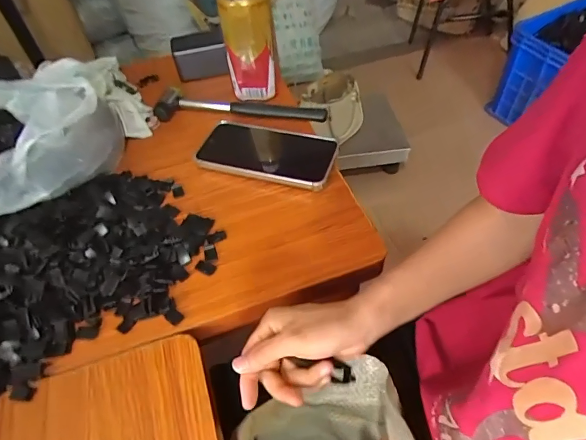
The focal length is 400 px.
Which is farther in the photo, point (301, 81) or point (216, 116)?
point (301, 81)

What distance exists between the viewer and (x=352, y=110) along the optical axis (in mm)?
1077

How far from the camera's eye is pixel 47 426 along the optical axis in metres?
0.32

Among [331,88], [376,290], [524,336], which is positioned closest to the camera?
[524,336]

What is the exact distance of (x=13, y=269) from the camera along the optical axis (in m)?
0.38

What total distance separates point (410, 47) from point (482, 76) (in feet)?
1.04

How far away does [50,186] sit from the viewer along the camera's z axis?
1.363 feet

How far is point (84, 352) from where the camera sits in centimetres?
36.0

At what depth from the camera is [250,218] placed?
0.45 metres

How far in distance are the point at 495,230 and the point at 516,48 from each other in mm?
1067

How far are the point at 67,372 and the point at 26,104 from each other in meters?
0.31

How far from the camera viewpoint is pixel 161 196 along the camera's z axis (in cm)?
47.5

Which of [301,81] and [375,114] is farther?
[301,81]

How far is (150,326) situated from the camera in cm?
37.1

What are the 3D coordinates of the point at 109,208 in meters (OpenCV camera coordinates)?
(-0.204, -0.013, 0.449)

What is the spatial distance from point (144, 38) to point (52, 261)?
134.1cm

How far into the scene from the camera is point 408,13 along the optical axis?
5.792 ft

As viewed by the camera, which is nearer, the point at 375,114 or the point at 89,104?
the point at 89,104

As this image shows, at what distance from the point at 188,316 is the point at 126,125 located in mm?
299

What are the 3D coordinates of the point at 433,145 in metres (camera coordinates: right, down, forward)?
(0.498, -0.264, 1.438)

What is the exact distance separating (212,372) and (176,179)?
0.26 metres

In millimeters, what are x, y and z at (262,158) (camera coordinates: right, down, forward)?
(-50, -101, 664)

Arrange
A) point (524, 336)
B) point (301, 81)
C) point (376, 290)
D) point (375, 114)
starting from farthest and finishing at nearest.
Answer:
point (301, 81) > point (375, 114) > point (376, 290) > point (524, 336)
